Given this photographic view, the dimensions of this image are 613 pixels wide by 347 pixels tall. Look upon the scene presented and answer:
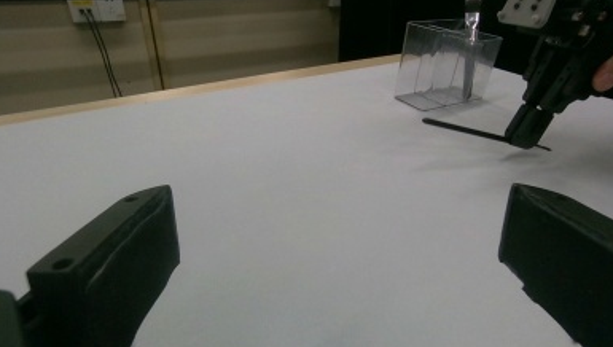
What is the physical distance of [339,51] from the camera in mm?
1512

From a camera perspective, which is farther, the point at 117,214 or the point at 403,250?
the point at 403,250

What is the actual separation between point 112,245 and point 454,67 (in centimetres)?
45.8

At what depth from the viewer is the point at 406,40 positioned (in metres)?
0.437

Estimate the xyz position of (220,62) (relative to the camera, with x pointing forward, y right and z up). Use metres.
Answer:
(1.578, -0.395, 0.509)

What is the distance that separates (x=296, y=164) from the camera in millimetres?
328

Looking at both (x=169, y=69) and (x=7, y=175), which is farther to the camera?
(x=169, y=69)

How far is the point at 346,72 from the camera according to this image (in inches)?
22.75

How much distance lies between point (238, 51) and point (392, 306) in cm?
158.8

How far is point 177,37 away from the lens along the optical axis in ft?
4.665

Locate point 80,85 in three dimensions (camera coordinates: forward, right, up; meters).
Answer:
(1.275, -0.848, 0.332)

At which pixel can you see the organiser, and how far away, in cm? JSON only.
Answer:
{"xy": [445, 67], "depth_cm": 42.7}

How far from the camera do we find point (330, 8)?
1.785 meters

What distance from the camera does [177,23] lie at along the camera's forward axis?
4.582 feet

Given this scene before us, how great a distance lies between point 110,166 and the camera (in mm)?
307

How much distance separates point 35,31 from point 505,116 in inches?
55.37

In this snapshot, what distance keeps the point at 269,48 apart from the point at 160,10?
0.529 m

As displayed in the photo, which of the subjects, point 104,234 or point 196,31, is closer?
point 104,234
